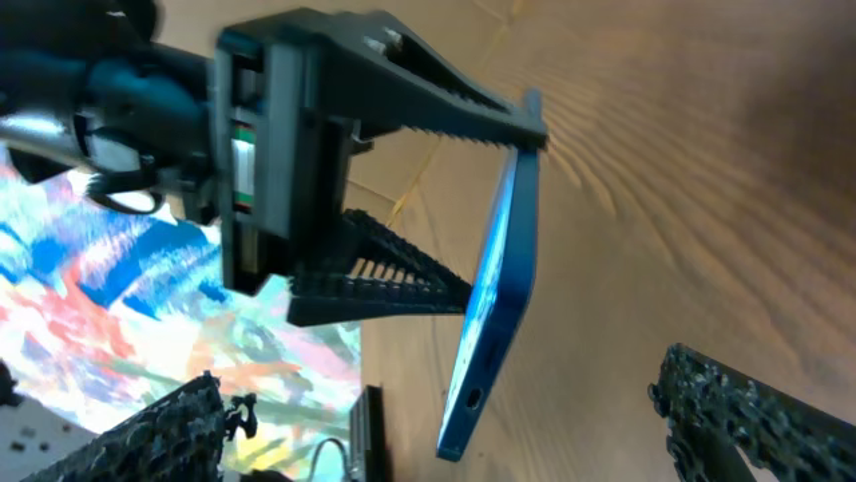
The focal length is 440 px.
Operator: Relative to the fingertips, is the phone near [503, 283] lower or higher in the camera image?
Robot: Higher.
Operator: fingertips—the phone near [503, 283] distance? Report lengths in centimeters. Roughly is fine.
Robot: Roughly 3 centimeters.
